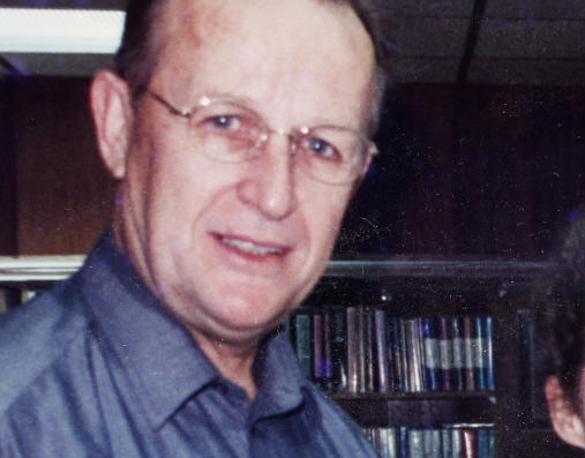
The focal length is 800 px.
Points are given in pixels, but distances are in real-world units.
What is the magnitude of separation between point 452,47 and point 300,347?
1.47m

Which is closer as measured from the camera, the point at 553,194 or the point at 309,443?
the point at 309,443

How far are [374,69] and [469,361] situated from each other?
2.35 metres

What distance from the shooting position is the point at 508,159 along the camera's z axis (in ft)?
12.4

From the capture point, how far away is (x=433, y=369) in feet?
10.6

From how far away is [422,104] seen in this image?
3.87m

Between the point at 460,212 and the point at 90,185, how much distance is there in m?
1.71

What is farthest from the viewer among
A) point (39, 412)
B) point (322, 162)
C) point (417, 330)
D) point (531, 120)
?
point (531, 120)

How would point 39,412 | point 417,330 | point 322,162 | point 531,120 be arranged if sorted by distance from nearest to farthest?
point 39,412
point 322,162
point 417,330
point 531,120

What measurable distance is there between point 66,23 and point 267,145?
8.95 ft

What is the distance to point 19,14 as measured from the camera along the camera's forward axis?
3.37m

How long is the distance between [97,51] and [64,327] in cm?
295

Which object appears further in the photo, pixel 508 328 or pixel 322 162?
pixel 508 328

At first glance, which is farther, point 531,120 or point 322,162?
point 531,120

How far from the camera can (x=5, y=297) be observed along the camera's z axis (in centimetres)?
310

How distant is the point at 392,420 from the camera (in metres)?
3.35

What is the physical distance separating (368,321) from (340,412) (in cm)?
197

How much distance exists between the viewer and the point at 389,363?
3.22 metres

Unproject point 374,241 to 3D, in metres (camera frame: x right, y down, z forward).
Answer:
(0.38, 0.06, 3.70)

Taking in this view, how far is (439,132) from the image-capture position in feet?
12.6

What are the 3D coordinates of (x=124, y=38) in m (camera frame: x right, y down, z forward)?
(-0.21, -0.24, 1.07)

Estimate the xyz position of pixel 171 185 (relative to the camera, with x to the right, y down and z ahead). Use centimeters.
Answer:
(-14, -5, 98)

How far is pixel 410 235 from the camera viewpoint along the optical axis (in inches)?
147
